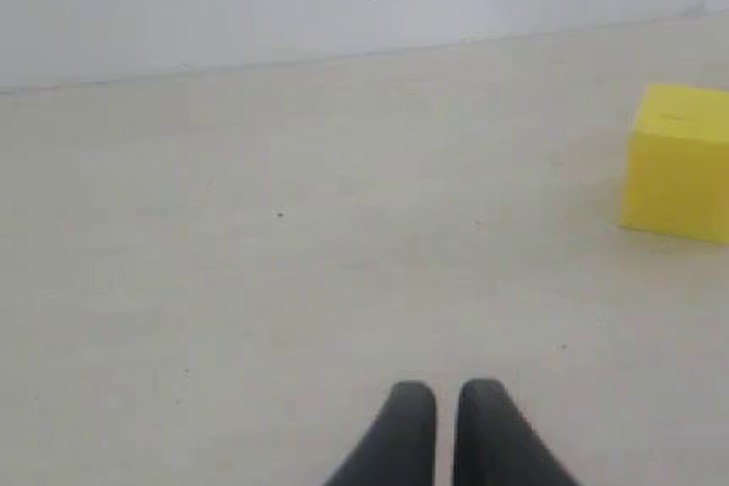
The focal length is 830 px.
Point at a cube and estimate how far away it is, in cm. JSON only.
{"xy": [691, 161], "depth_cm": 41.2}
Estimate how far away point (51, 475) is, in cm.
32.4
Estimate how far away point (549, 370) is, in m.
0.35
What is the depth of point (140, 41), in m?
0.63
